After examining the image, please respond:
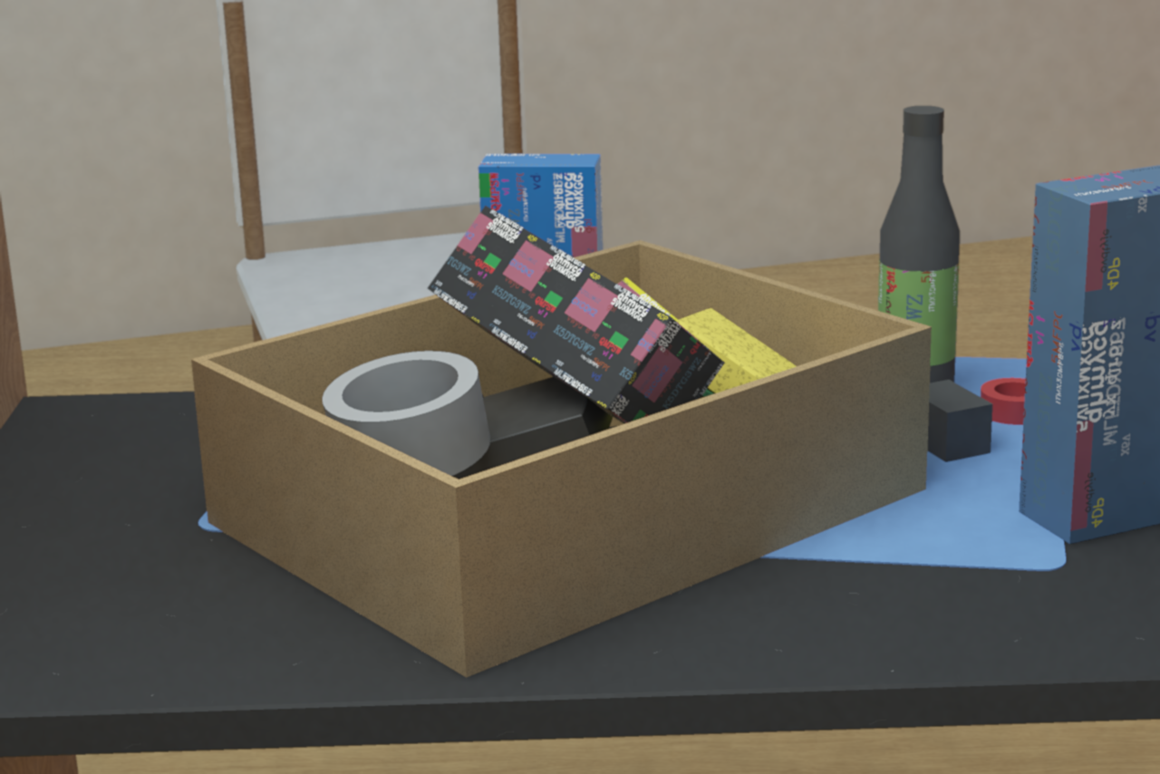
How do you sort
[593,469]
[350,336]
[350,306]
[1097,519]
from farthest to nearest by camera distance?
[350,306] → [350,336] → [1097,519] → [593,469]

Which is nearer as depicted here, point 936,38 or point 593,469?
point 593,469

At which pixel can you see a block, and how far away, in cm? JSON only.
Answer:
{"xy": [958, 422], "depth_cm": 143.0}

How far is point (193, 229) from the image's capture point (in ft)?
12.815

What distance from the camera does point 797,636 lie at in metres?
1.194

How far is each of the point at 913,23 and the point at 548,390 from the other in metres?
3.019

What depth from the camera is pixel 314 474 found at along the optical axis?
1239mm

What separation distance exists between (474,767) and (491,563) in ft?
4.234

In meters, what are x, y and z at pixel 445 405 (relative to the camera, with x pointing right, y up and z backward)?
(-0.084, -0.012, -1.240)

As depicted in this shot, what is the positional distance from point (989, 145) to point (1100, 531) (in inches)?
123.07

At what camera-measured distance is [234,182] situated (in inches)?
109.23

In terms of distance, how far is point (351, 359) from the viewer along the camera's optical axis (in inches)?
55.47

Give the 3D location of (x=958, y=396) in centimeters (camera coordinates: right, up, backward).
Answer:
(27.6, -0.7, -145.3)

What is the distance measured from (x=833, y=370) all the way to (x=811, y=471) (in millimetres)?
69

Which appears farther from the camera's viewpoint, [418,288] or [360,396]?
[418,288]

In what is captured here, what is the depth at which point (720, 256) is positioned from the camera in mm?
4234

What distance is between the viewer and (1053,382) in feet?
4.226

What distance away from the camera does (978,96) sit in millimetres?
4277
